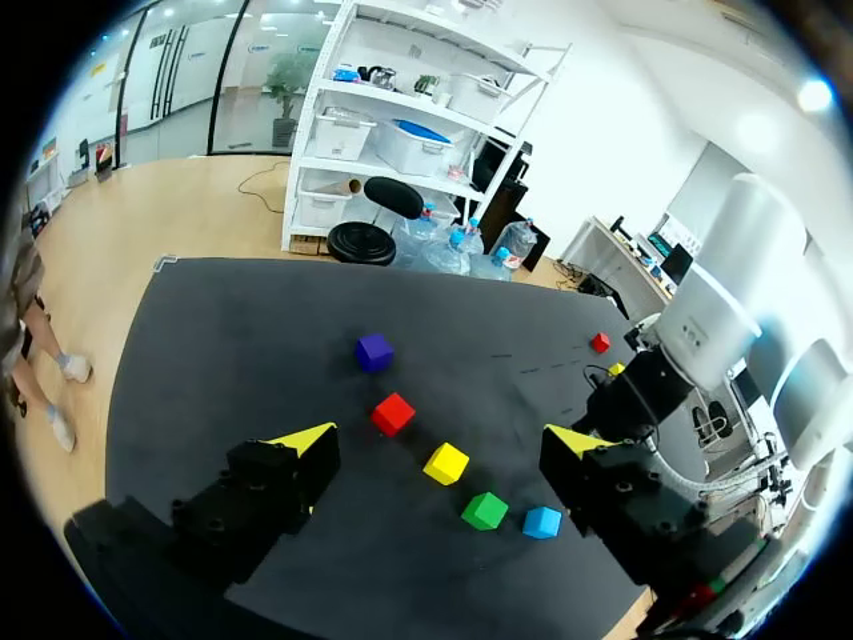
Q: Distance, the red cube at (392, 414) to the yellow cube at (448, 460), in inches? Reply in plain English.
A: The segment joining the red cube at (392, 414) and the yellow cube at (448, 460) has a length of 2.8 inches.
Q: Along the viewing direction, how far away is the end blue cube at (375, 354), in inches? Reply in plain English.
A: The end blue cube at (375, 354) is at a depth of 11.8 inches.
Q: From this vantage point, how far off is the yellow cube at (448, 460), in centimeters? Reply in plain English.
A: The yellow cube at (448, 460) sits 25.0 centimeters from the camera.
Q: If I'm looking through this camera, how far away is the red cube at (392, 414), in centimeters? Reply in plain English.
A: The depth of the red cube at (392, 414) is 26.1 centimeters.
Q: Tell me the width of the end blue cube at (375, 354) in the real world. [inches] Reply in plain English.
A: The breadth of the end blue cube at (375, 354) is about 1.6 inches.
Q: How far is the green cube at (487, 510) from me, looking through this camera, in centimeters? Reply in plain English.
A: Seen from the camera, the green cube at (487, 510) lies at a depth of 22.6 centimeters.
